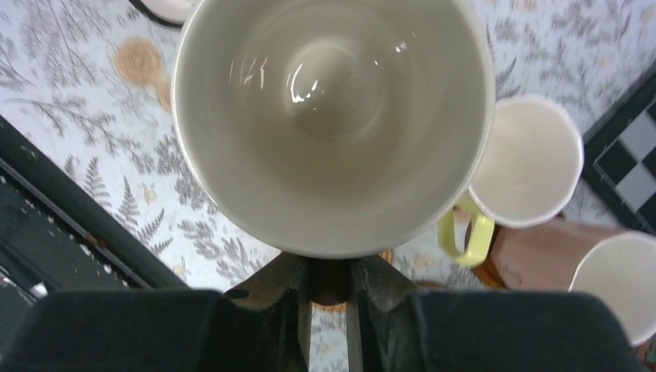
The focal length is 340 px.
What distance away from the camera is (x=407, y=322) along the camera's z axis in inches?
1.48

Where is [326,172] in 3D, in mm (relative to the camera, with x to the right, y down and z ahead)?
(-2, -6, 124)

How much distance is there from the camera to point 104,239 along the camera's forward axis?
0.303 metres

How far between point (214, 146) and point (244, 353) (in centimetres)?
6.9

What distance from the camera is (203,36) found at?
0.083 metres

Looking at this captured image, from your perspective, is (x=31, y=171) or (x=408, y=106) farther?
(x=31, y=171)

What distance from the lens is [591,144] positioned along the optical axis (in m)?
0.326

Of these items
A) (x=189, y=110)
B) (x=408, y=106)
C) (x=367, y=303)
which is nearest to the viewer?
(x=367, y=303)

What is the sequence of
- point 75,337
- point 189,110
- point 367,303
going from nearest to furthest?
1. point 75,337
2. point 367,303
3. point 189,110

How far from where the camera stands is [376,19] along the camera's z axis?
0.112 m

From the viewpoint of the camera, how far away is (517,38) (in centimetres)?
32.7

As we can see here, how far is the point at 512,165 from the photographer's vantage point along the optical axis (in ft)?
0.825

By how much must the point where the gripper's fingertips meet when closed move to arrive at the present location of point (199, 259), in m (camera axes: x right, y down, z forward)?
(-0.123, 0.047, 0.163)

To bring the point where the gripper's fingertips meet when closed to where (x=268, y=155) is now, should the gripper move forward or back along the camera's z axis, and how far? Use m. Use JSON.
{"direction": "back", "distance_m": 0.033}

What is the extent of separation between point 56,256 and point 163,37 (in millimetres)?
216

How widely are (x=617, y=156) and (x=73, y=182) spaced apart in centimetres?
51.7

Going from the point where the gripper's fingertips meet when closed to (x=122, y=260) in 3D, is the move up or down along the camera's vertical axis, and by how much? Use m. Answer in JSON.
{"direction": "down", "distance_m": 0.047}

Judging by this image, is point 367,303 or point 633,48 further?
point 633,48

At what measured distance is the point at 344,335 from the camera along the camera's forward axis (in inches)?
13.21

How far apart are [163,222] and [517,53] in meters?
0.376

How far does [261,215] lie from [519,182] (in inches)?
8.38

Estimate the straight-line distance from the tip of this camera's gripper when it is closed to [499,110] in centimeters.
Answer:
13.9

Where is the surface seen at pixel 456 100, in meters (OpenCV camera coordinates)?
(0.037, -0.026, 0.098)

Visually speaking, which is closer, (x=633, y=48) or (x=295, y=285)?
(x=295, y=285)

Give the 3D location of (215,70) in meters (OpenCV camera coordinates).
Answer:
(-0.033, -0.033, 0.094)

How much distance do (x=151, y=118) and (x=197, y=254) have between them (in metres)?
0.129

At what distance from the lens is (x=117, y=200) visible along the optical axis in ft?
0.979
